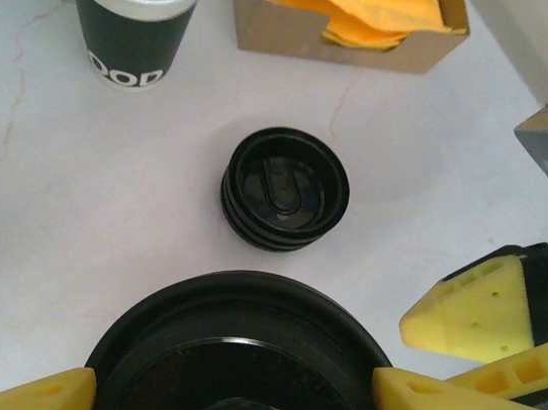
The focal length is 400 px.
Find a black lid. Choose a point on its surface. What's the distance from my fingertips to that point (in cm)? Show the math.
Where the fingertips would meet: at (235, 389), depth ≈ 9.4 cm
Black lid: at (285, 189), depth ≈ 29.9 cm
Ahead = object depth − fingertip depth = 29.9 − 9.4 = 20.5 cm
Right of the fingertips ≈ 4.1 cm
Down from the fingertips ≈ -7.4 cm
Distance = √(ahead² + right² + down²) = √(20.5² + 4.1² + (-7.4)²) = 22.2 cm
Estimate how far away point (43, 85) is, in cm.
29.6
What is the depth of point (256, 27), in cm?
32.8
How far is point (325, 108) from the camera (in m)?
0.36
